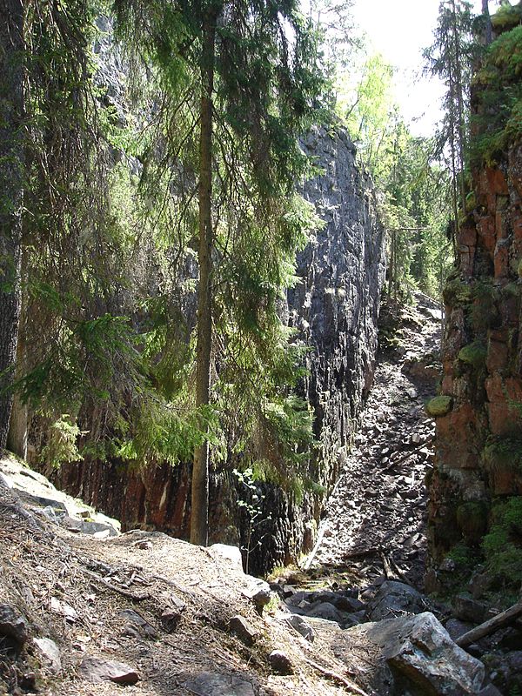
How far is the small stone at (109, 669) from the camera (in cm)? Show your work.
Opposite edges: (79, 667), (139, 675)
Real span ≈ 30.9 cm
Apparent span = √((139 - 79)² + (675 - 667)²) = 61 px
Focal length ≈ 580 px
Depth = focal length · real span / apparent span = 580 · 30.9 / 61 = 293.8 cm
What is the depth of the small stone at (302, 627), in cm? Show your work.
Opposite edges: (289, 616), (313, 640)
Real span ≈ 26.5 cm
Apparent span = √((313 - 289)² + (640 - 616)²) = 34 px
Depth = focal length · real span / apparent span = 580 · 26.5 / 34 = 452.1 cm
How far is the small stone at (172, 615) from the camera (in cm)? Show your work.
Opposite edges: (180, 598), (164, 630)
Real span ≈ 22.3 cm
Apparent span = √((180 - 164)² + (630 - 598)²) = 36 px
Depth = focal length · real span / apparent span = 580 · 22.3 / 36 = 359.3 cm
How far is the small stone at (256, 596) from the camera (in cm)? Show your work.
Opposite edges: (245, 574), (266, 606)
Real span ≈ 27.6 cm
Apparent span = √((266 - 245)² + (606 - 574)²) = 38 px
Depth = focal length · real span / apparent span = 580 · 27.6 / 38 = 421.3 cm
